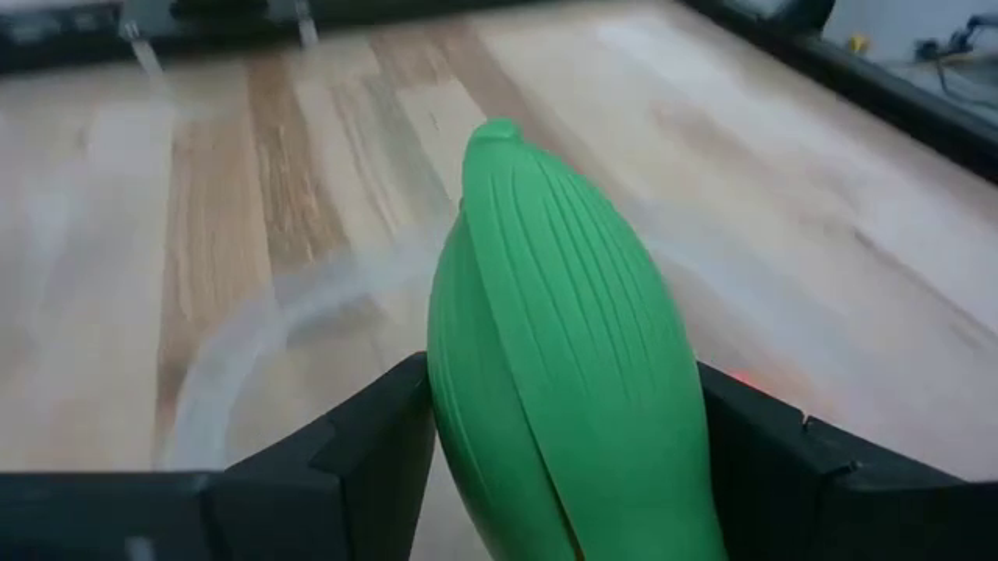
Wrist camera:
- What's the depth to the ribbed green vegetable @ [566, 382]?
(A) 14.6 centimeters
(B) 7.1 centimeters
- (B)
